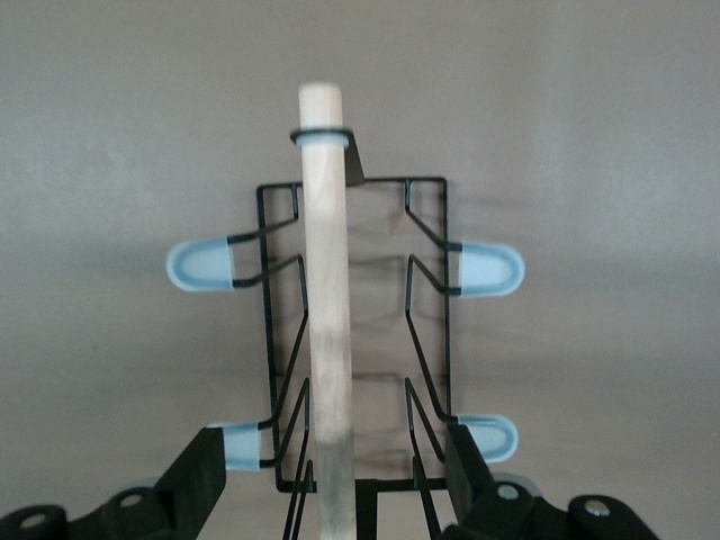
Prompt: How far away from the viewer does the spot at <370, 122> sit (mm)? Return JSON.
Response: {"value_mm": 301}

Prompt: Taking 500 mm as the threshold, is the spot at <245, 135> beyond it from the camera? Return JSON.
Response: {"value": false}

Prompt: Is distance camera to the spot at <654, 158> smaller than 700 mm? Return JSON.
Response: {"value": true}

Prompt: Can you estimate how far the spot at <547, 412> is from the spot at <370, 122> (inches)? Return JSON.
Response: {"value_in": 9.7}

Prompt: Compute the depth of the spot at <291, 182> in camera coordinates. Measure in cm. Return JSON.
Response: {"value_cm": 30.6}

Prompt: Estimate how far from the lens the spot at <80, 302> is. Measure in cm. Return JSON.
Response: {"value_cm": 32.3}

